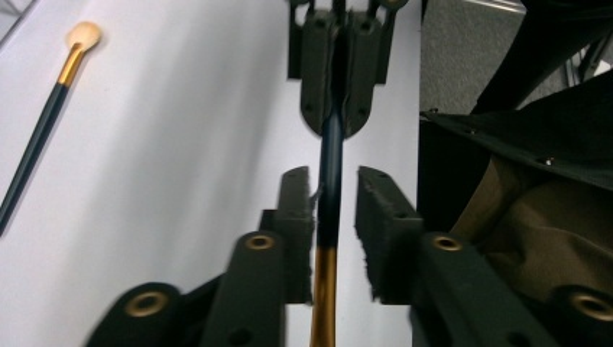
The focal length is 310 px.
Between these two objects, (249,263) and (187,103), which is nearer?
(249,263)

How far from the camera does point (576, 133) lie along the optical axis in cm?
31.5

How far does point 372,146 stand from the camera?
23.4 centimetres

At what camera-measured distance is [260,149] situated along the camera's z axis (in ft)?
0.735

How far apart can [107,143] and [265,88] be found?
4.60 inches

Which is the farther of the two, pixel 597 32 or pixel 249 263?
pixel 597 32

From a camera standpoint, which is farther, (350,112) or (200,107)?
(200,107)

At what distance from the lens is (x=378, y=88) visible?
0.820ft

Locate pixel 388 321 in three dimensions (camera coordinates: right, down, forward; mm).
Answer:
(51, 93, 197)

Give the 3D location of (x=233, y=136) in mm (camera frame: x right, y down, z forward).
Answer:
(-53, -26, 225)

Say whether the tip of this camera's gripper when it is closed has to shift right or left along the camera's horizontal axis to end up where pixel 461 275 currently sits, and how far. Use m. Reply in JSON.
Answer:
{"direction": "right", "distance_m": 0.021}

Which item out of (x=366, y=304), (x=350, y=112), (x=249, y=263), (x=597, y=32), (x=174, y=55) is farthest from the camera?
(x=597, y=32)

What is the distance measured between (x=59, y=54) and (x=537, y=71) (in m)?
0.500

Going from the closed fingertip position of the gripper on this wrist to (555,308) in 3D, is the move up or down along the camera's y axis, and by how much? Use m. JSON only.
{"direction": "down", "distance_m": 0.018}

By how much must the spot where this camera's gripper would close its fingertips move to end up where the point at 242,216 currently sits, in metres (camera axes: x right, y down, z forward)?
(-0.052, 0.021, 0.095)

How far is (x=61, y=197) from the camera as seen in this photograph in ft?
0.659

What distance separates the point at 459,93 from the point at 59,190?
1186 mm

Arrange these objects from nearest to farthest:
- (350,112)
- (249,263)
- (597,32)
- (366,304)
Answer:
(249,263)
(350,112)
(366,304)
(597,32)

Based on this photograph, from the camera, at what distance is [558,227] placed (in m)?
0.268

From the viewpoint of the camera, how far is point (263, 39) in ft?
0.831

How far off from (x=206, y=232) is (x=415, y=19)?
0.816ft

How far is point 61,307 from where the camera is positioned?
7.17 inches

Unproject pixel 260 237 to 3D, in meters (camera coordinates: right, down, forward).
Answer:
(-0.011, 0.015, 0.074)

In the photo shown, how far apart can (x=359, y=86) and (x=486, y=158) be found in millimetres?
323

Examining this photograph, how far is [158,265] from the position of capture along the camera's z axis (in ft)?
0.637

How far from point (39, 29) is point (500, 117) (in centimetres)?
48.7

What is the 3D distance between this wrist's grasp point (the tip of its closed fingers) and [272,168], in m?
0.113
